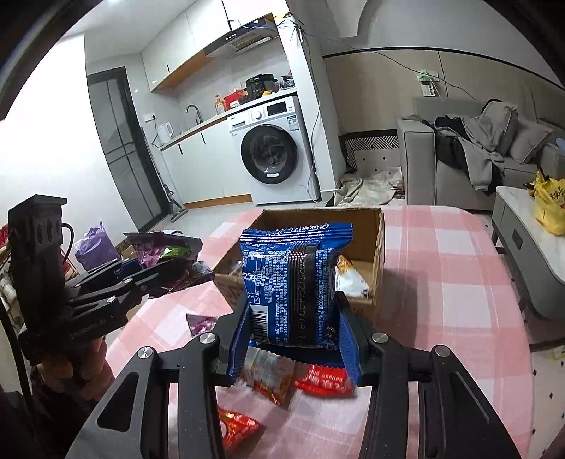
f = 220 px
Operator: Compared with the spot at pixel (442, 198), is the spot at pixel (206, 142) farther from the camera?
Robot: yes
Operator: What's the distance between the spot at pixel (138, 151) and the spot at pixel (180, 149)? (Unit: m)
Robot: 0.62 metres
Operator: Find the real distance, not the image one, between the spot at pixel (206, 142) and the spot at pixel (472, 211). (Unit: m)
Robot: 2.69 metres
